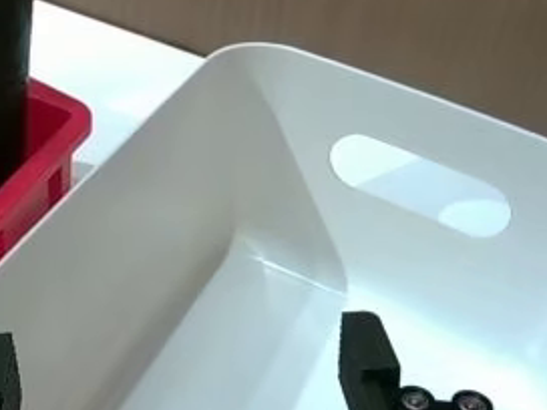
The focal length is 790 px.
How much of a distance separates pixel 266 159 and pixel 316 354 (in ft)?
0.299

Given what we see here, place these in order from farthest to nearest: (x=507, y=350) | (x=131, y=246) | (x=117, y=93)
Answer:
(x=117, y=93) → (x=507, y=350) → (x=131, y=246)

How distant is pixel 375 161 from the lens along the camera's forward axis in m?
0.360

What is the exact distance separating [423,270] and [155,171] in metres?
0.141

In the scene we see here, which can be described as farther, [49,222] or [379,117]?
[379,117]

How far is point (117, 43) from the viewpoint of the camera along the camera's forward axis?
52.9cm

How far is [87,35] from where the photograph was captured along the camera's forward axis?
0.529 meters

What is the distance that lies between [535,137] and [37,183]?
0.202m

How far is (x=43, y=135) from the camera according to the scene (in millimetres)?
369

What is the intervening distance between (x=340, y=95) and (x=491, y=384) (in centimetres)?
14.5

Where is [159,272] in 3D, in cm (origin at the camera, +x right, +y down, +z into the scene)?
(-5.1, 3.0, 35.6)

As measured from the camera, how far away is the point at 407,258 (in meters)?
0.385

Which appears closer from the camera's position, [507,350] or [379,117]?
[379,117]

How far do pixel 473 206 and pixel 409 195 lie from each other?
27mm

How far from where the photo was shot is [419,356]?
1.262 ft

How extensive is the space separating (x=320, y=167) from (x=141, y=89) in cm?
17.5

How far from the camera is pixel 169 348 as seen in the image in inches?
14.33

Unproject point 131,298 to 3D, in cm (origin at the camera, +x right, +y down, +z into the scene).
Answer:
(-6.0, 3.9, 33.7)

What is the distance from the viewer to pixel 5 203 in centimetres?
31.4

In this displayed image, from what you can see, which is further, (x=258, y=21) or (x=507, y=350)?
(x=258, y=21)

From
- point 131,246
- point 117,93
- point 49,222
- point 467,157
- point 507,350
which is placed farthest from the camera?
point 117,93

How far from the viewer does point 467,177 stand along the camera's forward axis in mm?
347

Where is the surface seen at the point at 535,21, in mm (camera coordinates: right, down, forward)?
(140, -99, 437)
